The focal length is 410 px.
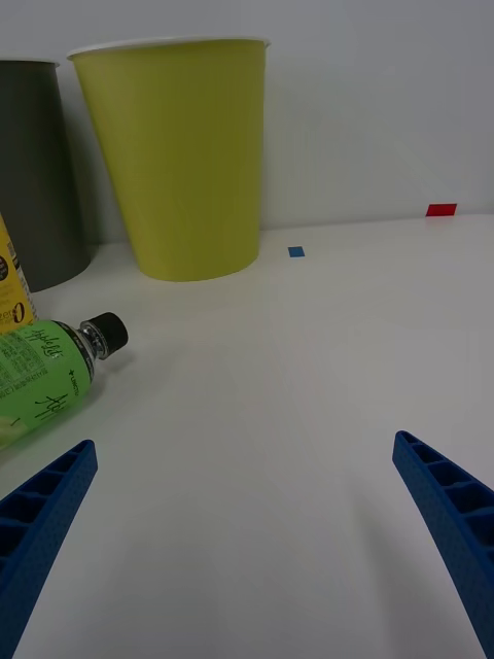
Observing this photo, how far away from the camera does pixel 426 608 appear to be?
0.164 m

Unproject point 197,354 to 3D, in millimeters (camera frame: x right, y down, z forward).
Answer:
(-40, 20, 336)

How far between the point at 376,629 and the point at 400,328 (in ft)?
0.787

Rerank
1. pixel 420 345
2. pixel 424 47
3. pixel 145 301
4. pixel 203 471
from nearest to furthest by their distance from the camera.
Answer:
1. pixel 203 471
2. pixel 420 345
3. pixel 145 301
4. pixel 424 47

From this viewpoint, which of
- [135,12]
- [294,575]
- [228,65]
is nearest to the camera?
[294,575]

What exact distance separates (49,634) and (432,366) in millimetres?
278

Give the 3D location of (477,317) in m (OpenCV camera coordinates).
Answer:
(0.205, -0.011, 0.356)

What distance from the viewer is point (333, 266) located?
47.6cm

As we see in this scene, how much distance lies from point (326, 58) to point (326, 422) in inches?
18.56

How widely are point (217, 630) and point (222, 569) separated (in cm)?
2.4

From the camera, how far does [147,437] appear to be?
0.259 meters

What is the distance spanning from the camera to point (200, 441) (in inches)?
9.93

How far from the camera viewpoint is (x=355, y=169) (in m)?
0.578

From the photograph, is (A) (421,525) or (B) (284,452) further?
(B) (284,452)

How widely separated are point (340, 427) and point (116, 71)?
0.347 meters

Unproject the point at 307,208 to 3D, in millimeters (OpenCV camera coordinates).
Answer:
(92, -183, 605)

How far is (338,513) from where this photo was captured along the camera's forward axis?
0.204m

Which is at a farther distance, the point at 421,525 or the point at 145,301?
the point at 145,301

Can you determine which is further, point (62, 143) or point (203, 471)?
point (62, 143)

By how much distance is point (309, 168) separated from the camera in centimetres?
57.4

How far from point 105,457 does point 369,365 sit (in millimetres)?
197

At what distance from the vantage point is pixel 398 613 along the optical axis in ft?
0.537

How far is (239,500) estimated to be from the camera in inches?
8.42
